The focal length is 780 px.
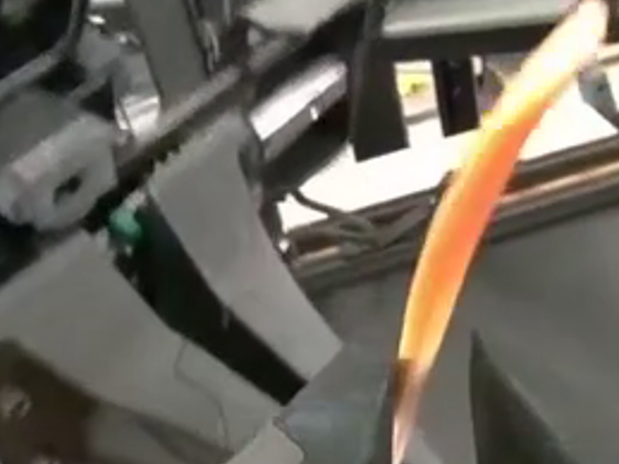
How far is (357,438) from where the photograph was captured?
0.071m

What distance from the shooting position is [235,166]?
15.0 centimetres

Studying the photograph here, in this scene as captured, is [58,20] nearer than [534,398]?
No

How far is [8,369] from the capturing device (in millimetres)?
126

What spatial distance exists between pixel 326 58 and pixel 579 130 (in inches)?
22.26

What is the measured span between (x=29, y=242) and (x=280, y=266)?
0.045 metres

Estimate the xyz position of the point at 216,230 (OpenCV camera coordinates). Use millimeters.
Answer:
(-17, 0, 145)

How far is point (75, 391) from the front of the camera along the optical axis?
0.129 meters

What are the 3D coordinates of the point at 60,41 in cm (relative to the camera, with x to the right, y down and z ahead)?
(-4.5, -3.5, 14.4)

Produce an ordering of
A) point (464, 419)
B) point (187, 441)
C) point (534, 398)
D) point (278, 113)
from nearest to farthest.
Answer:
point (534, 398), point (187, 441), point (278, 113), point (464, 419)

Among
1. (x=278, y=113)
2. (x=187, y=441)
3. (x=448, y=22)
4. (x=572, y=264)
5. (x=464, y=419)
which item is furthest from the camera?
(x=448, y=22)

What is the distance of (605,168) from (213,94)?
0.534m

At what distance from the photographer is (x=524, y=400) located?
7.9 centimetres

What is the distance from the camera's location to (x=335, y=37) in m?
0.192

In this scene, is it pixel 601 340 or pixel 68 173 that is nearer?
pixel 68 173

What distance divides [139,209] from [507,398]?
0.277 ft

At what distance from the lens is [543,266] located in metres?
0.564

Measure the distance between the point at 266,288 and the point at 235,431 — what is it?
1.08 inches

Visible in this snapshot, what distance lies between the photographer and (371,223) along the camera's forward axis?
2.083 ft

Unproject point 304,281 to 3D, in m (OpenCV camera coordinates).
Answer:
(-0.003, 0.038, 0.602)

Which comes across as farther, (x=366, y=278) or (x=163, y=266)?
(x=366, y=278)

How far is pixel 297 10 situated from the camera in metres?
0.176
